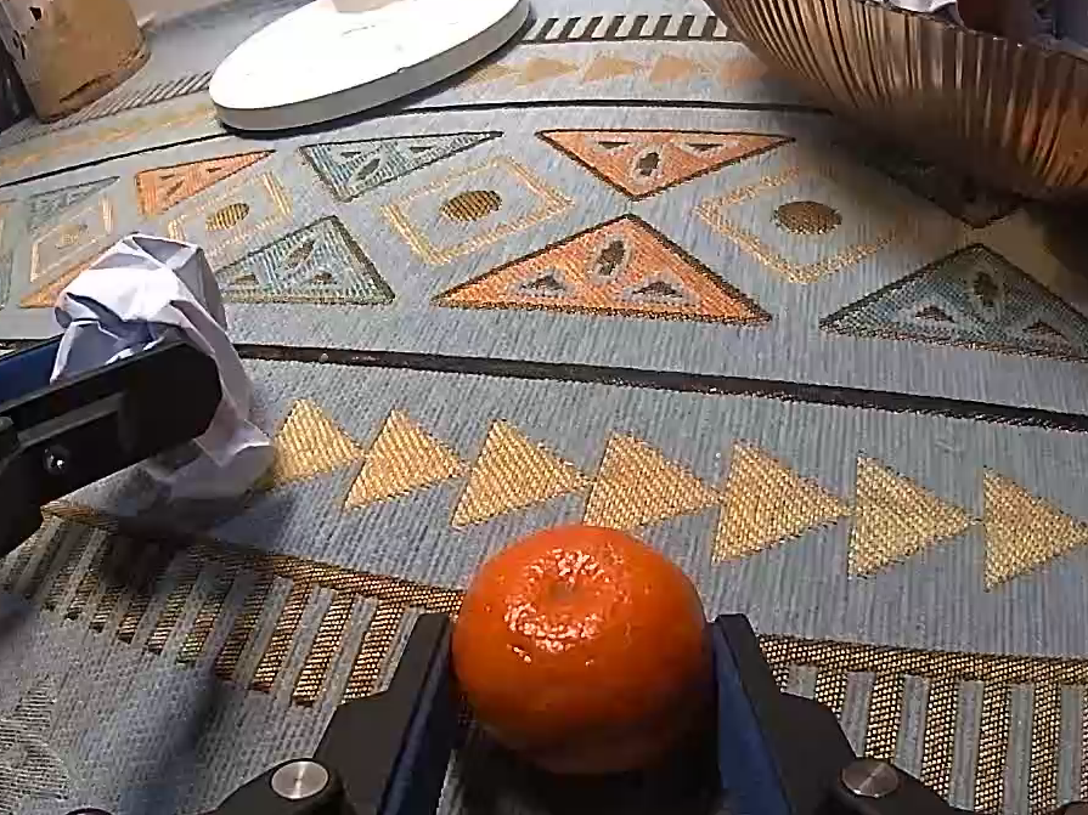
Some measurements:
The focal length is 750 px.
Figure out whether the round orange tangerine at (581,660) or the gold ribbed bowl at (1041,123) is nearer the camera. the round orange tangerine
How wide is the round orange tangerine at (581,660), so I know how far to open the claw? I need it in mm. 36 millimetres
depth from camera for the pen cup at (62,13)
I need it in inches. 13.3 inches
